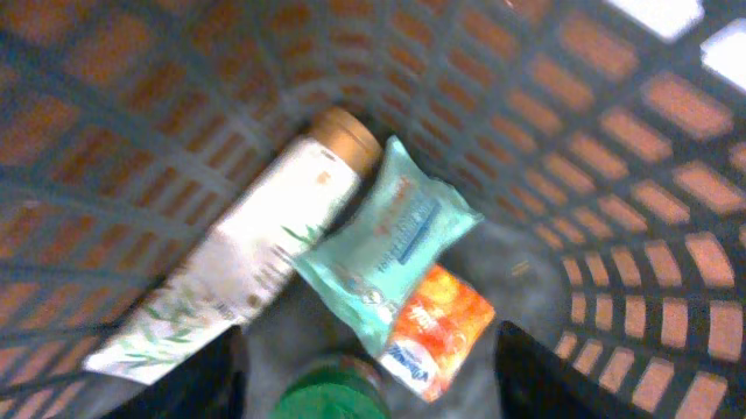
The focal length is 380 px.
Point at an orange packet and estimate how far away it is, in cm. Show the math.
Position in the image: (447, 314)
Opposite edges: (403, 381), (467, 285)
Apparent size = sqrt((467 - 403)**2 + (381 - 285)**2) = 115 px
Physical size ~ 7.4 cm
Depth = focal length * physical size / apparent size = 380 * 7.4 / 115 = 24.5 cm
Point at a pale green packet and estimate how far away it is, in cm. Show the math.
Position in the image: (364, 269)
Opposite edges: (333, 312), (436, 179)
Apparent size = sqrt((436 - 333)**2 + (312 - 179)**2) = 168 px
Physical size ~ 11.2 cm
Depth = focal length * physical size / apparent size = 380 * 11.2 / 168 = 25.3 cm
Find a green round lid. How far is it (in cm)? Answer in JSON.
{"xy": [332, 395], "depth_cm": 17.7}
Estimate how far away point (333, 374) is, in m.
0.19
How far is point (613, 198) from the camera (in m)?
0.18
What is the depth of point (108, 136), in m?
0.14
